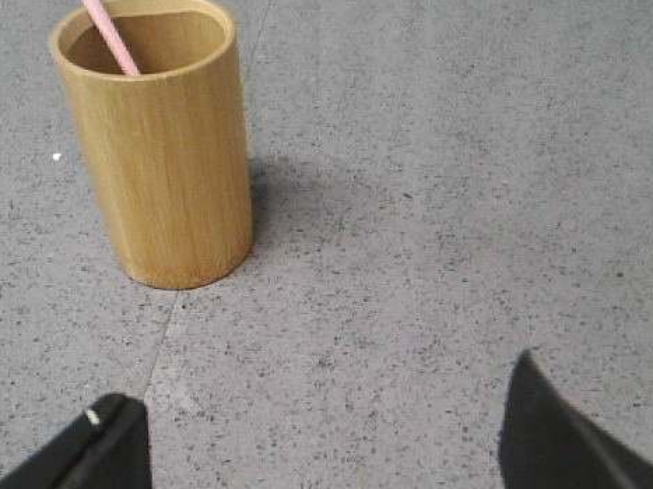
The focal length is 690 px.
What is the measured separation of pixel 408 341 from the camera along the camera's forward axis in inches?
13.59

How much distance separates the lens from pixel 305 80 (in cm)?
51.9

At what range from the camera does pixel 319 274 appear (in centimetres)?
37.8

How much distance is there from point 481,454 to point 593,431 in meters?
0.22

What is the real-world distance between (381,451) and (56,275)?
7.98 inches

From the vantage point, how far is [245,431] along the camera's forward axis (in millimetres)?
310

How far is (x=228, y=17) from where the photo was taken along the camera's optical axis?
31.5 centimetres

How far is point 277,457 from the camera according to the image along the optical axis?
301 mm

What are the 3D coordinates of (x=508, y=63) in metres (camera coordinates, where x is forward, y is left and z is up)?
(0.531, -0.138, 0.138)

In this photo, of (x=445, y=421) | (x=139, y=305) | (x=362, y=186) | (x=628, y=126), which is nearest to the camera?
(x=445, y=421)

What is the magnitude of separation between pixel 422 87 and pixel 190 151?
25.6 cm

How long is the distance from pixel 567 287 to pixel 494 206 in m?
0.07

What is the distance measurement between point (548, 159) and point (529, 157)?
0.040 ft

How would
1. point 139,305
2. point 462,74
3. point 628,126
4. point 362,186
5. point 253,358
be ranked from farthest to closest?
1. point 462,74
2. point 628,126
3. point 362,186
4. point 139,305
5. point 253,358

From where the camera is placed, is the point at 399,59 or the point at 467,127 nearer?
the point at 467,127

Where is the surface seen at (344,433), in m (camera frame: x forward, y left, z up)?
(0.309, -0.008, -0.085)

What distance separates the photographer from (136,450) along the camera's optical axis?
0.11 metres

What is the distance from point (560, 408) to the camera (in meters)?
0.10

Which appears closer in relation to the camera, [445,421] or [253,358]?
[445,421]

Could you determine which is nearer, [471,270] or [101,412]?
[101,412]

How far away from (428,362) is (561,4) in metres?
0.40

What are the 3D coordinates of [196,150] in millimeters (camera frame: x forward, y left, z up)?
(305, 58, 42)

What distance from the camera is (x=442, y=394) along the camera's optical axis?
1.061ft
